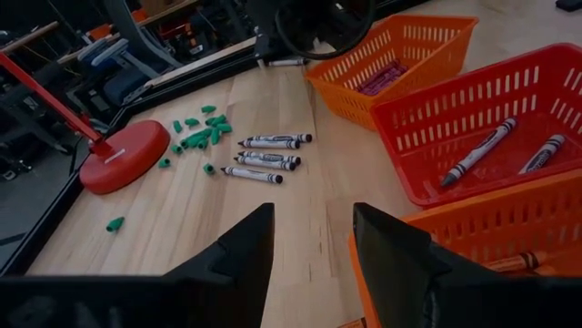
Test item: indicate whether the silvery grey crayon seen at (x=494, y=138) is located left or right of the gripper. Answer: right
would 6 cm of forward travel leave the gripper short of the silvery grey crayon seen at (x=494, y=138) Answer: yes
